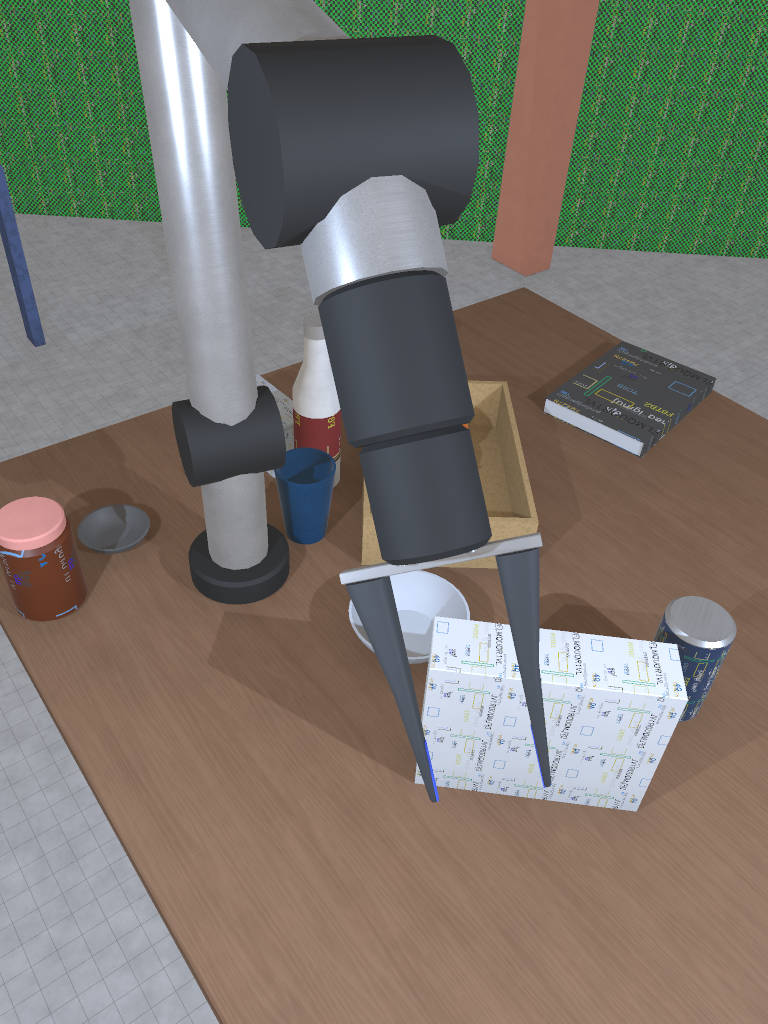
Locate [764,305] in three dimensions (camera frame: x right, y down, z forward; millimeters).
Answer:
(1682, -913, 3709)

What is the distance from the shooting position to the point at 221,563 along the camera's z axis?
3.059 feet

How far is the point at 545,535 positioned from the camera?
1054 mm

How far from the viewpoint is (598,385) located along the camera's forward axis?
4.207ft

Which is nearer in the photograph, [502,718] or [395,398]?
[395,398]

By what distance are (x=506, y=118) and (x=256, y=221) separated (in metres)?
3.735

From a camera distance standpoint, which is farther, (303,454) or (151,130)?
(303,454)

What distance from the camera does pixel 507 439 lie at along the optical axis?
1.128 meters

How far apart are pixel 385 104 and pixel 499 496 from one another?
773 mm

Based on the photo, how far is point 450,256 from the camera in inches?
155.39

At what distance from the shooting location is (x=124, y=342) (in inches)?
126.47

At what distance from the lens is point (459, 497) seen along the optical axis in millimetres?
389

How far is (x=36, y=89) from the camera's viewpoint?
372.1 cm

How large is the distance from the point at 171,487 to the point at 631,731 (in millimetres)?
659

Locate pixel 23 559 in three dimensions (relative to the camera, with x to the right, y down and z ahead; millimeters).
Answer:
(-362, 48, 842)

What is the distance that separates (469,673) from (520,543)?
0.958 ft

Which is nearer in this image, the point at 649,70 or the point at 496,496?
the point at 496,496
